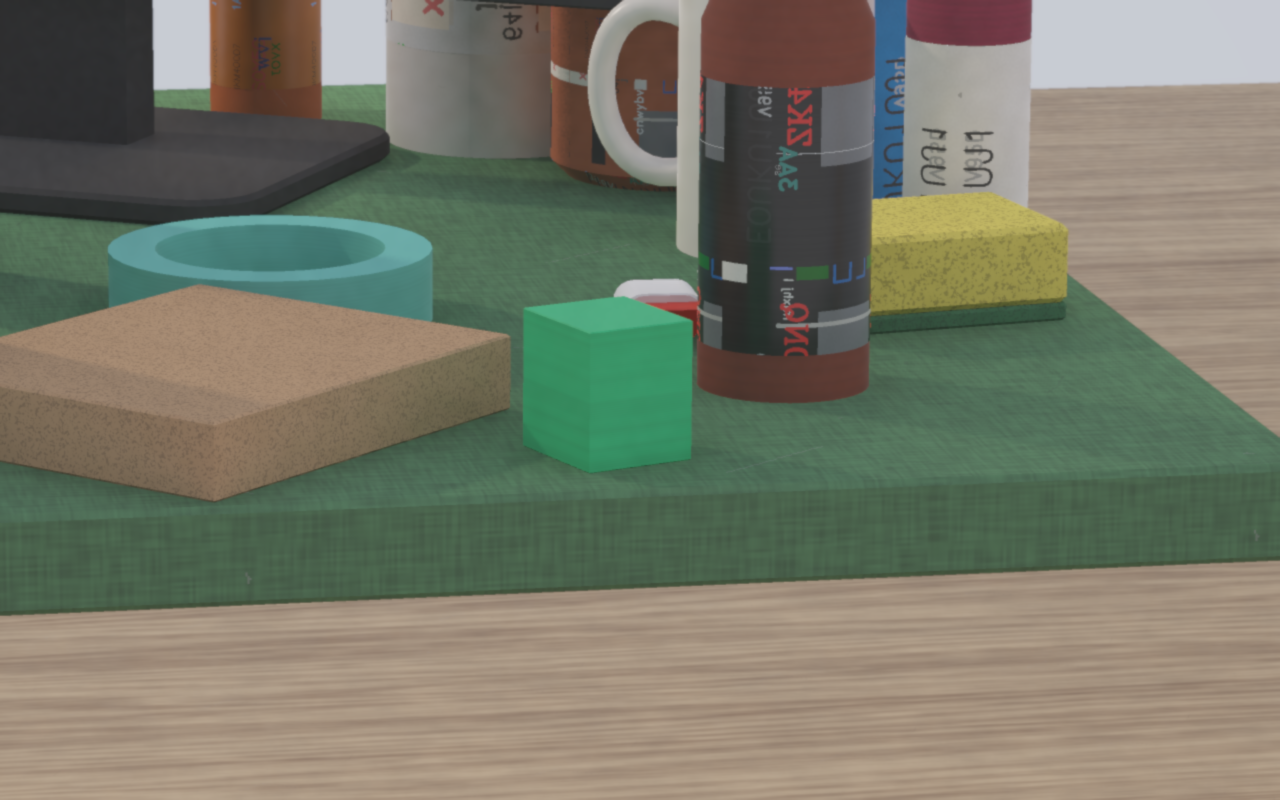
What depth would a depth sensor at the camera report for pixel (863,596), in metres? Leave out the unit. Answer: 4.40
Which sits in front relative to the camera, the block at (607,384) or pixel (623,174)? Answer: block at (607,384)
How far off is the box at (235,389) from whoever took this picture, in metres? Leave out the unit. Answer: 1.61
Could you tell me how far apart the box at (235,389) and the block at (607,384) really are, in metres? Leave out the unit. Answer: 0.11
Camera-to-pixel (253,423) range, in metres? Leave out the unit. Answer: 1.58
